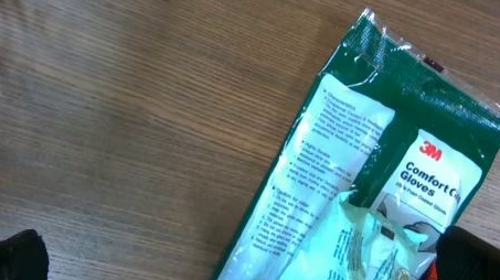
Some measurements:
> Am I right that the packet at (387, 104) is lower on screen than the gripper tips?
no
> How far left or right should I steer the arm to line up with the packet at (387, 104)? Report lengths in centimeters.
right 8.8
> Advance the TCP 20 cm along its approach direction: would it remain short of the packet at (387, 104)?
no
